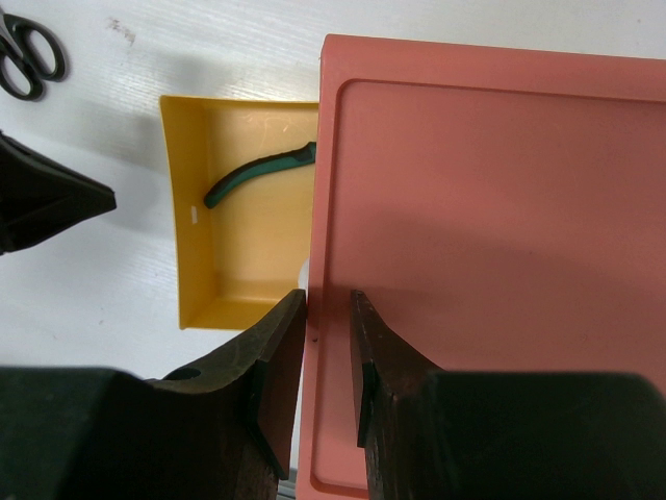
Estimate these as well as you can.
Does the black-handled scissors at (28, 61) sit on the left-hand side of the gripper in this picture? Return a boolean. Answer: True
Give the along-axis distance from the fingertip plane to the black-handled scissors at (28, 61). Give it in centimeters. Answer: 25.8 centimeters
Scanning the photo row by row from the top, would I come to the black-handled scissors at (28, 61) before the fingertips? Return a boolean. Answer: True
